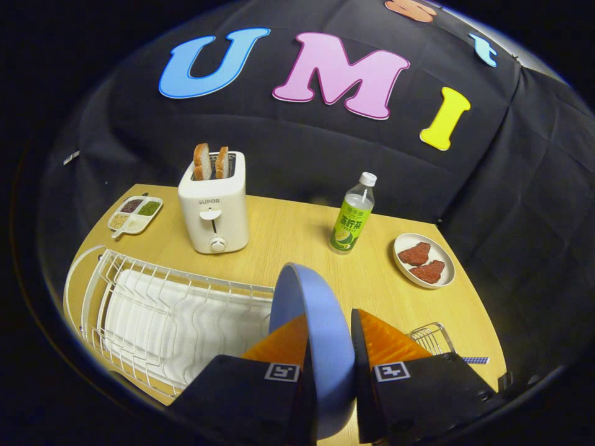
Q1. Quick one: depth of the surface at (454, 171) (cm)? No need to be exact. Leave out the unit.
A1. 62

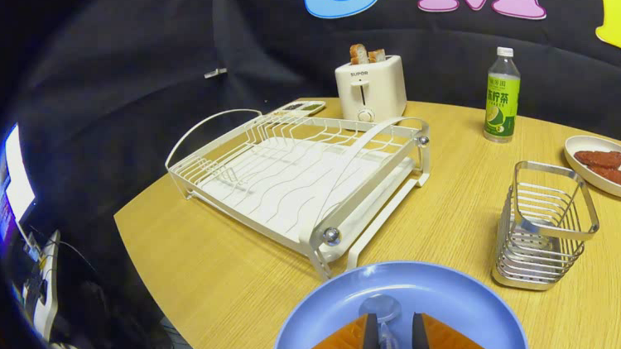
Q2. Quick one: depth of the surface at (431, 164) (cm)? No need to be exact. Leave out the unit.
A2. 40

